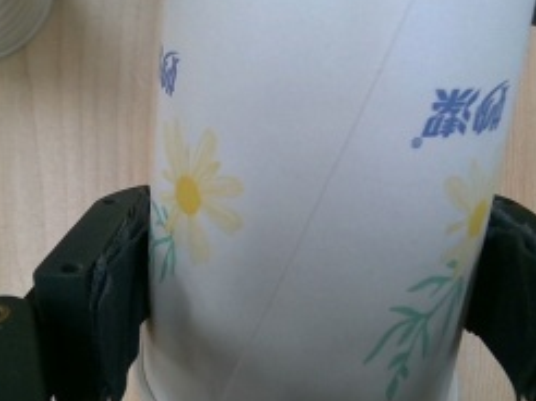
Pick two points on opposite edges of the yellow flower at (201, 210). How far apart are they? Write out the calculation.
Real size ≈ 2.0 cm
Endpoints: (201, 136), (201, 262)
Size in pixels = 262 - 136 = 126 px
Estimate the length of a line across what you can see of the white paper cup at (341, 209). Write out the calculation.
Real size ≈ 5.4 cm
Endpoints: (153, 198), (485, 219)
Size in pixels = √((485 - 153)² + (219 - 198)²) = 333 px
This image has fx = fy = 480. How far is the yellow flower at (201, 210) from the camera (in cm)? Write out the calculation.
Distance = focal length × real size / size in pixels = 480 × 2.0 / 126 = 7.6 cm
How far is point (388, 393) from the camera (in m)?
0.079
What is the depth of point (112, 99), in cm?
19.9
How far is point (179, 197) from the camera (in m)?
0.075
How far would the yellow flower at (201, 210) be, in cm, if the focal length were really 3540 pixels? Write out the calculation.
Distance = focal length × real size / size in pixels = 3540 × 2.0 / 126 = 56.2 cm
